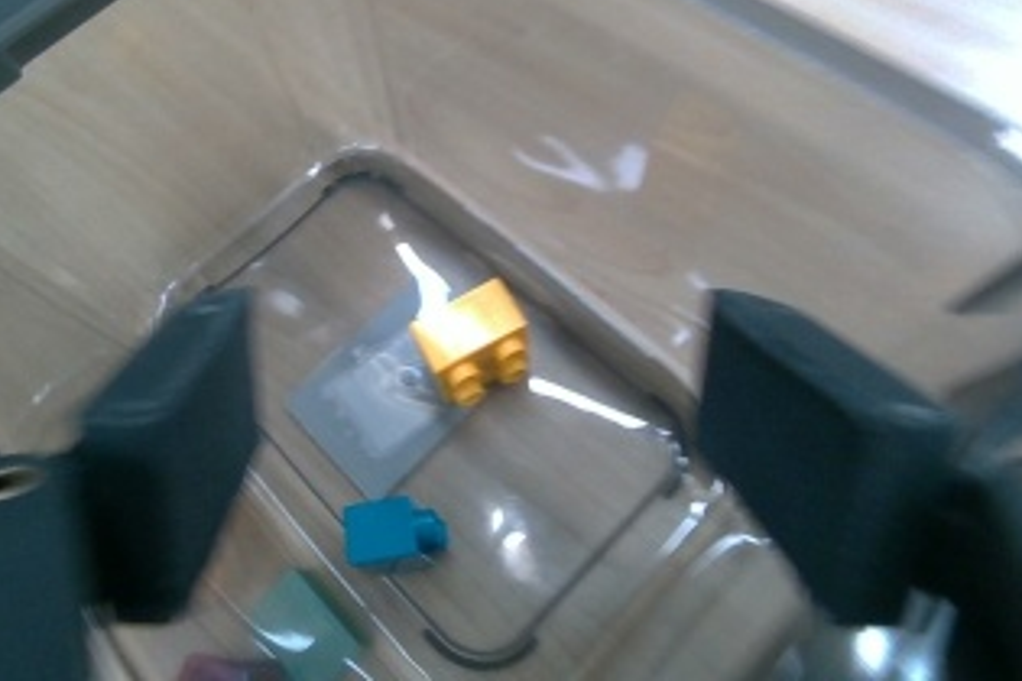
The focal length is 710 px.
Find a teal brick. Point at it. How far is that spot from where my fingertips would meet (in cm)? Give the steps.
Where the fingertips would meet: pixel (475, 332), depth ~ 11.2 cm
Teal brick: pixel (394, 536), depth ~ 18.9 cm
Ahead = object depth - fingertip depth = 18.9 - 11.2 = 7.7 cm
Right of the fingertips ~ -1.6 cm
Down from the fingertips ~ 5.9 cm
Distance = sqrt(ahead**2 + right**2 + down**2) = sqrt(7.7**2 + (-1.6)**2 + 5.9**2) = 9.8 cm
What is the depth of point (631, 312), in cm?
24.2
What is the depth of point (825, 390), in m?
0.07
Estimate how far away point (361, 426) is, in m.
0.24
